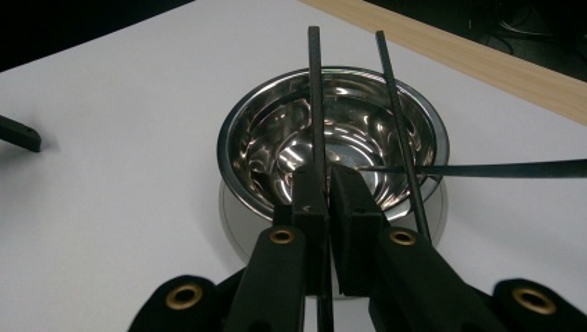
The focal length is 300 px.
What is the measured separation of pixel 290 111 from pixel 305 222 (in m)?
0.163

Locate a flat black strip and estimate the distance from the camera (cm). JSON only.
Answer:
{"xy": [500, 166], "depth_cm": 13.4}

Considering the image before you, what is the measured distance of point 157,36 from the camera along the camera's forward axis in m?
0.388

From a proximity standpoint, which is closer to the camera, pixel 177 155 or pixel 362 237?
pixel 362 237

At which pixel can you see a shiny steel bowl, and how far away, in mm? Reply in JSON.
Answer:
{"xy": [332, 139], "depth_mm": 232}

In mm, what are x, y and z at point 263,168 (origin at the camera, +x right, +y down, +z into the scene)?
(-21, 2, 212)

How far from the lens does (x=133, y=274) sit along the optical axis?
0.626 feet

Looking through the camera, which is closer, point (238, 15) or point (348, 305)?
point (348, 305)

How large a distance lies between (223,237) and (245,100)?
9.6 cm

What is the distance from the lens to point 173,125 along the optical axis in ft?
0.908

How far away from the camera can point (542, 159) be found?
0.726 feet

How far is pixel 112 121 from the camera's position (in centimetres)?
28.8

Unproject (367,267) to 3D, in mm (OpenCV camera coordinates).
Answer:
(18, 25, 75)

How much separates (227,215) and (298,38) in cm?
24.3

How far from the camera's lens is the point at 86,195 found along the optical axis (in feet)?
0.768

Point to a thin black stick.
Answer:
[314, 104]

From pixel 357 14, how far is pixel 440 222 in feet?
1.117

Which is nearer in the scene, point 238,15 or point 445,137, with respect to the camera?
point 445,137

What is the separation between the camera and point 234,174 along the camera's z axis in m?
0.169

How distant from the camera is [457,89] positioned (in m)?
0.279
